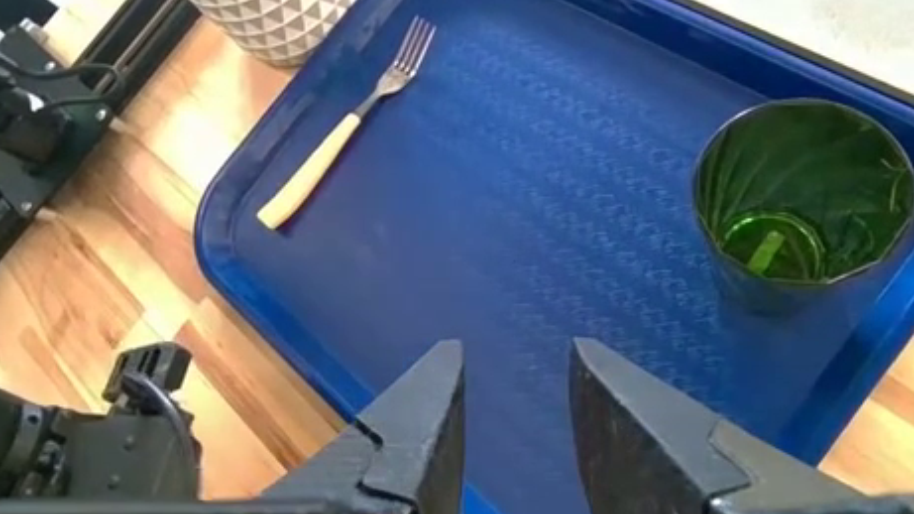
- Would the cup survive a crop that discards everything to the right of the gripper?
= no
- Which direction, left or right, would you tug the cup to get it farther from the middle of the image?
= right
